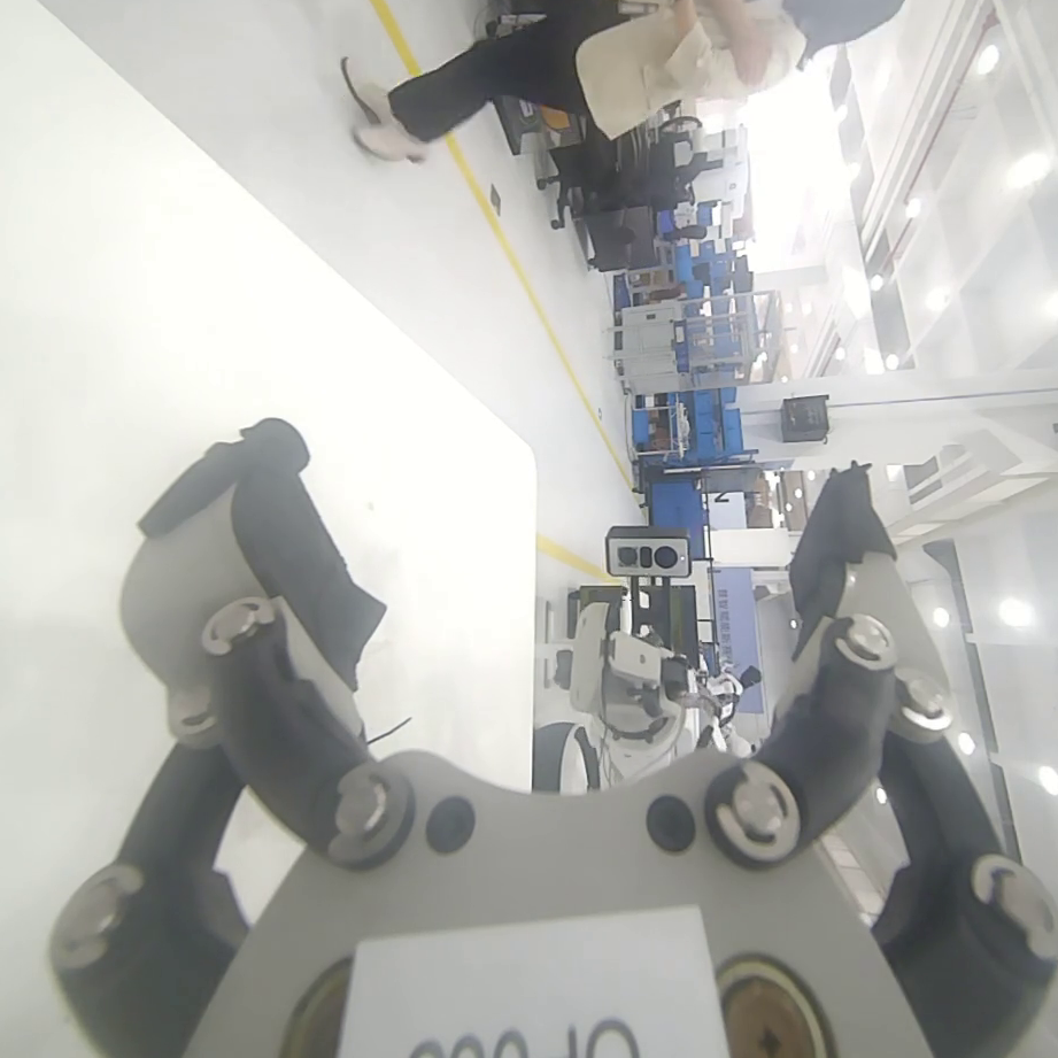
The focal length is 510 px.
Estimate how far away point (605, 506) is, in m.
4.811
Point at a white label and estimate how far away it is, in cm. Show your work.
Position in the image: (519, 987)
Endpoints: (347, 987), (716, 987)
Size in pixels = 716 − 347 = 369 px
Actual size ≈ 3.9 cm
Depth = focal length × actual size ÷ size in pixels = 510 × 3.9 ÷ 369 = 5.4 cm
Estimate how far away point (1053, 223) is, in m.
4.204
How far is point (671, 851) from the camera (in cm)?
6.5
